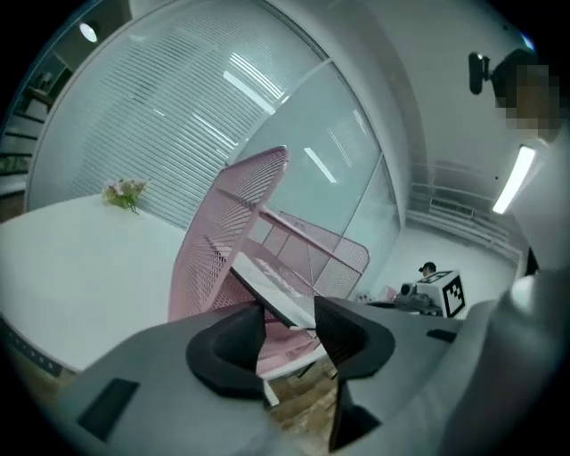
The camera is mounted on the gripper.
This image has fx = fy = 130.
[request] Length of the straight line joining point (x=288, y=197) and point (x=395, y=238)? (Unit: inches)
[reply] roughly 104.2 in
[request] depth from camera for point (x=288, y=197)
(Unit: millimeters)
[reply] roughly 781 mm
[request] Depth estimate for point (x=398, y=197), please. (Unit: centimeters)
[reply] roughly 172.7 cm
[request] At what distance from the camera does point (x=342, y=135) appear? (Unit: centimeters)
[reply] roughly 86.1 cm
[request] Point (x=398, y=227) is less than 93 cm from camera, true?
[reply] no
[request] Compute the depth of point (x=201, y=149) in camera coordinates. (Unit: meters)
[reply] roughly 0.481 m
